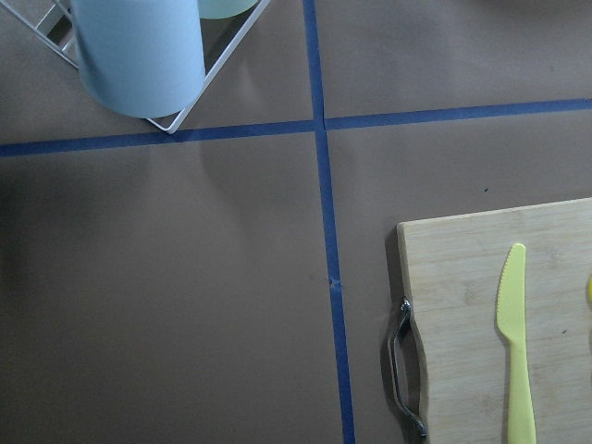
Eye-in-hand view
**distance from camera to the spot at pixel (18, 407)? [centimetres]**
roughly 34.1 cm

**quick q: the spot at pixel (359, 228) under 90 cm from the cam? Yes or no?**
yes

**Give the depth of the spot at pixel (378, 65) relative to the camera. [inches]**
roughly 14.2 in

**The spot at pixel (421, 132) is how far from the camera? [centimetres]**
roughly 36.3 cm

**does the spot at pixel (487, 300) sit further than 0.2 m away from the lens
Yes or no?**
yes

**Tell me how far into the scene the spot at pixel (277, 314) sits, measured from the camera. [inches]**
roughly 14.0 in

